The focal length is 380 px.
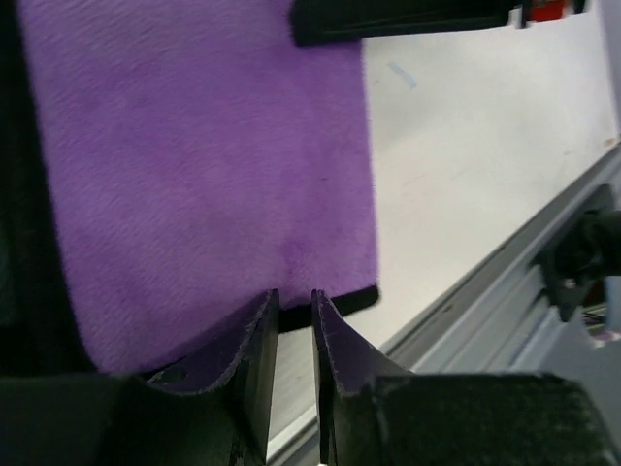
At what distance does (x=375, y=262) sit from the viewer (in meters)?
0.194

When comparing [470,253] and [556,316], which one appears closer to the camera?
[470,253]

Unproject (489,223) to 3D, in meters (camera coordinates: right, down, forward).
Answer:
(0.127, -0.009, 0.276)

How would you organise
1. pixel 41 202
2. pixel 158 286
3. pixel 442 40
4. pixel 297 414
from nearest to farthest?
pixel 41 202 → pixel 158 286 → pixel 297 414 → pixel 442 40

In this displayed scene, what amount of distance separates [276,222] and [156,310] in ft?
0.183

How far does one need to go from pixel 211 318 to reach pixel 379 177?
0.388 feet

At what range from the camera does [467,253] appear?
0.837 ft

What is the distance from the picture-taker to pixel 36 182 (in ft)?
0.331

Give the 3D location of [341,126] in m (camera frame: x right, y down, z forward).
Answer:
(0.011, -0.051, 0.176)

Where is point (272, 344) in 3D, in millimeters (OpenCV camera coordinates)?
(-16, 39, 138)

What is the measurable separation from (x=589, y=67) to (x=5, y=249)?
1.854 ft

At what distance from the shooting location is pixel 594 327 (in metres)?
0.382

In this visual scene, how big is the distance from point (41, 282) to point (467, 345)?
9.25 inches

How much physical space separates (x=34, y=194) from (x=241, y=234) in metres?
0.065

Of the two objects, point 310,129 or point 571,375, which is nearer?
point 310,129

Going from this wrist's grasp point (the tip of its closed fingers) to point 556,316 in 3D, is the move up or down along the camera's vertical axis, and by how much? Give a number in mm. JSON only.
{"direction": "down", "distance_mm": 48}

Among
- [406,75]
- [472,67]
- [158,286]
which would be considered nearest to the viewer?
[158,286]

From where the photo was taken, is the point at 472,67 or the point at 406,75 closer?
the point at 406,75

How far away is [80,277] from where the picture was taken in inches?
4.21

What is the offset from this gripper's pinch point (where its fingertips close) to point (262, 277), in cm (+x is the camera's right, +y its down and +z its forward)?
(-1.3, -0.8, 0.1)

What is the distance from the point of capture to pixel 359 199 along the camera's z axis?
185mm

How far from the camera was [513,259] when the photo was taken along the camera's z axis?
11.63 inches

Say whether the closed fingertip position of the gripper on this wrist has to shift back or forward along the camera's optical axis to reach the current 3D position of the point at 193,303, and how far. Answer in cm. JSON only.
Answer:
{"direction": "back", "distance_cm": 1.8}

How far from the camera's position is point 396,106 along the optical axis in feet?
0.712

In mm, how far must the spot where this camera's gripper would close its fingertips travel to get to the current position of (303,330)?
27

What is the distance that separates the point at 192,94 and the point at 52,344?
0.088 meters

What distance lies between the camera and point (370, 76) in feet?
0.672
